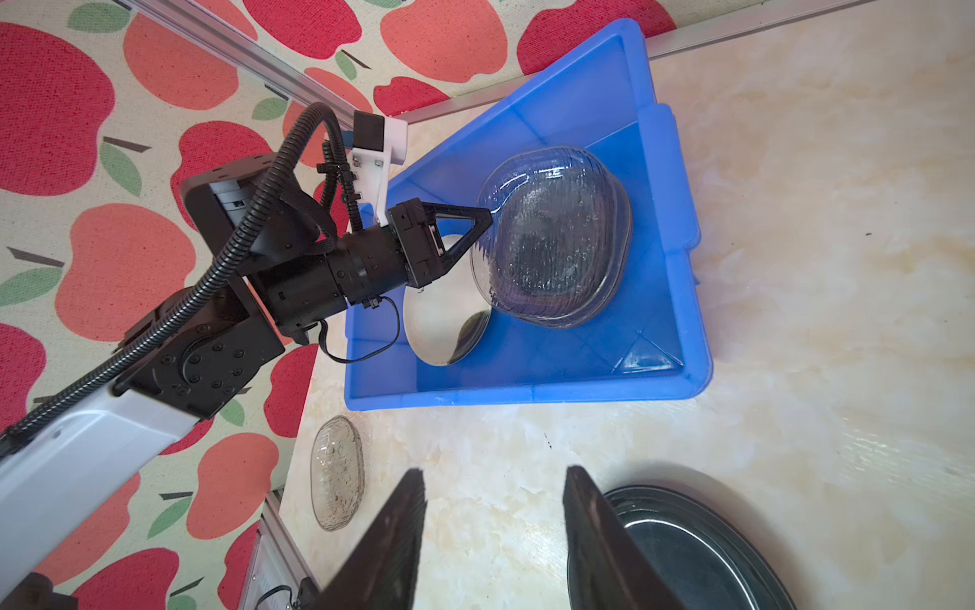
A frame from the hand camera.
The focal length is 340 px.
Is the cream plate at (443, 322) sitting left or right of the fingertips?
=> Easy: left.
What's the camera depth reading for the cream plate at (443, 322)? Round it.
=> The camera is 0.43 meters from the cream plate at (443, 322).
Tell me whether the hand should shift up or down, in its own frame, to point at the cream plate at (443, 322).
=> In the gripper frame, the vertical direction toward the cream plate at (443, 322) is down.
